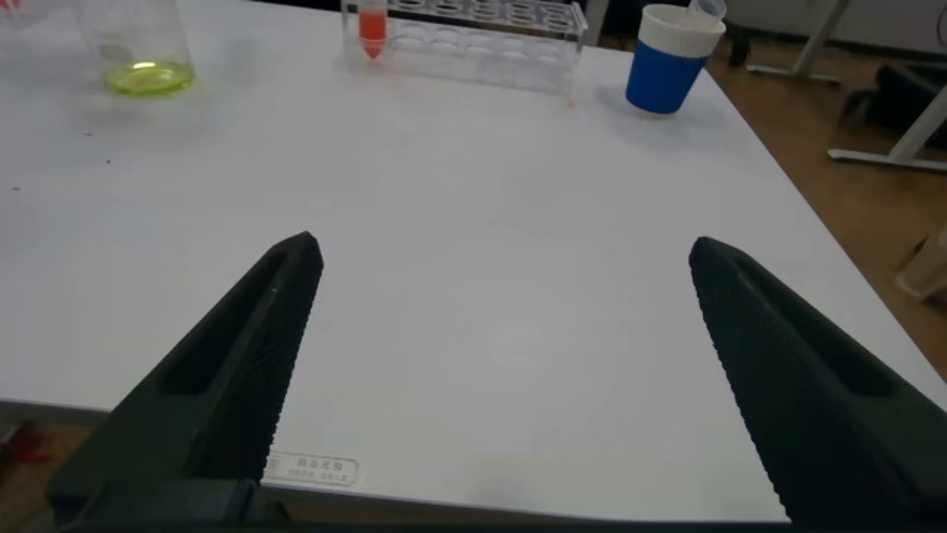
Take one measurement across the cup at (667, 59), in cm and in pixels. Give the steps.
True span ≈ 6.3 cm
Edge pixels: (637, 53), (702, 67)
Apparent span = √((702 - 637)² + (67 - 53)²) = 66 px
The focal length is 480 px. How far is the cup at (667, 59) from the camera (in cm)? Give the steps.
Distance = focal length × true span / apparent span = 480 × 6.3 / 66 = 45.8 cm
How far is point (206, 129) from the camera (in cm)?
39.5
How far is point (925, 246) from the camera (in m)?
1.423
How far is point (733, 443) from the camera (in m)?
0.248
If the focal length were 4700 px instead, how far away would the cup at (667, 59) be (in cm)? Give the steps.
Distance = focal length × true span / apparent span = 4700 × 6.3 / 66 = 448.6 cm
